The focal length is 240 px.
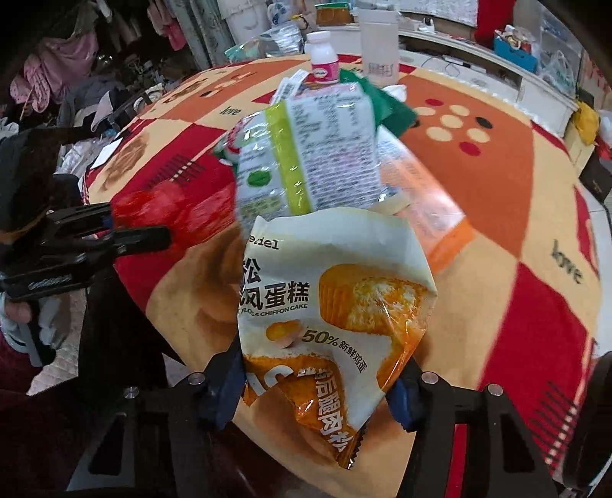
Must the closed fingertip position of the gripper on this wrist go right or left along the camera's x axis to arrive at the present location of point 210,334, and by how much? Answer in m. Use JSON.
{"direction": "left", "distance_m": 0.075}

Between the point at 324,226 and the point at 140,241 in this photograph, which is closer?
the point at 324,226

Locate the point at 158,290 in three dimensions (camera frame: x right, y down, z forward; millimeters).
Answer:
(-144, 17, 195)

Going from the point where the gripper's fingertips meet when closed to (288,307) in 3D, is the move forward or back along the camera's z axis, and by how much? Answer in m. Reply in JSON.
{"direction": "back", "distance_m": 0.039}

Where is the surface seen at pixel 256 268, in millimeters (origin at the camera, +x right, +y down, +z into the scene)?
(-19, -1, 88)

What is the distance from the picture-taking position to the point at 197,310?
17.7 centimetres

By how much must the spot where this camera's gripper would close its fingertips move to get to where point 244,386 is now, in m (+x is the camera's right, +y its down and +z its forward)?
(-0.030, 0.015, -0.034)

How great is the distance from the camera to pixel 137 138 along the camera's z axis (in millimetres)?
421

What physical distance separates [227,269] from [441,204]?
171mm

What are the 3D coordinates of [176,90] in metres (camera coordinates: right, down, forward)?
(-0.488, -0.669, 0.578)

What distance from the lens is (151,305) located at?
19.0cm

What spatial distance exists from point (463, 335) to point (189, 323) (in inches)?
8.13

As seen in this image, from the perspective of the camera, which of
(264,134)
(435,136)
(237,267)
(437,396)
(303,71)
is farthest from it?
(303,71)

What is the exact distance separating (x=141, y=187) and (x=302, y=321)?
1.196 feet

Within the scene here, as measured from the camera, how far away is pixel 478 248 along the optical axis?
6.01 inches

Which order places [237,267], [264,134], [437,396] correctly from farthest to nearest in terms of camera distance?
[237,267] → [264,134] → [437,396]

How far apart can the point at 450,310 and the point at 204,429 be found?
0.156 m

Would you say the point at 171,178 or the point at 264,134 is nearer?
the point at 264,134

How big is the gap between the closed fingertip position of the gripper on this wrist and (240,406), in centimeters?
7.7

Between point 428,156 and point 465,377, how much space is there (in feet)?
0.676

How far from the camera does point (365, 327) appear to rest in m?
0.081

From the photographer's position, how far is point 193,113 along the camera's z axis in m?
0.383

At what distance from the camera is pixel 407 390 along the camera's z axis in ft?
0.233

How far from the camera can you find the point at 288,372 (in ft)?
0.304

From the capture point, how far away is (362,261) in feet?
0.261

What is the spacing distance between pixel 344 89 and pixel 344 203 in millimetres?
70

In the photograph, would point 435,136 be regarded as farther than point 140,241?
Yes
